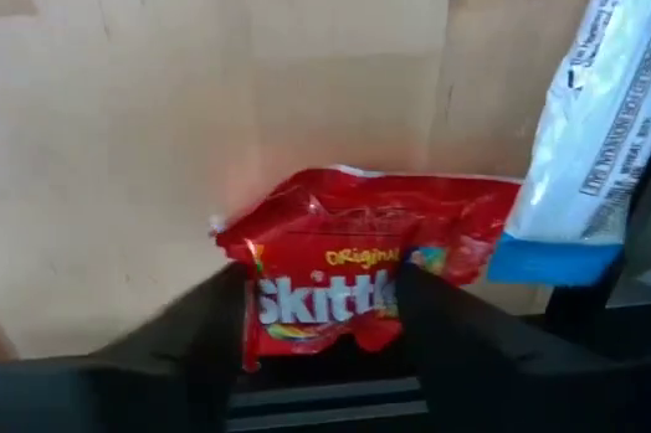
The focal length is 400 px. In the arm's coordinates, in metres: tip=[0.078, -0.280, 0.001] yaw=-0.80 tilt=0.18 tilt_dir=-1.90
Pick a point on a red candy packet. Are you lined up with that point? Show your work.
Red candy packet: at (324, 238)
Where the gripper would land: (326, 283)
Gap right in the image: about -0.003 m
Gap up in the image: about 0.018 m
Image right, in the arm's axes = (cos(yaw), sin(yaw)) = (cos(-0.80), sin(-0.80)) = (0.697, -0.717)
Image up, in the arm's axes = (-sin(yaw), cos(yaw)) = (0.717, 0.697)
Move = gap right * image right + gap up * image up = -0.003 * (0.697, -0.717) + 0.018 * (0.717, 0.697) = (0.011, 0.015) m
Target = tip + move = (0.078, -0.280) + (0.011, 0.015) = (0.089, -0.265) m
Length of the move = sqrt(0.011^2 + 0.015^2) = 0.019 m
Lined up (within 0.02 m)? 0.019 < 0.02, so yes
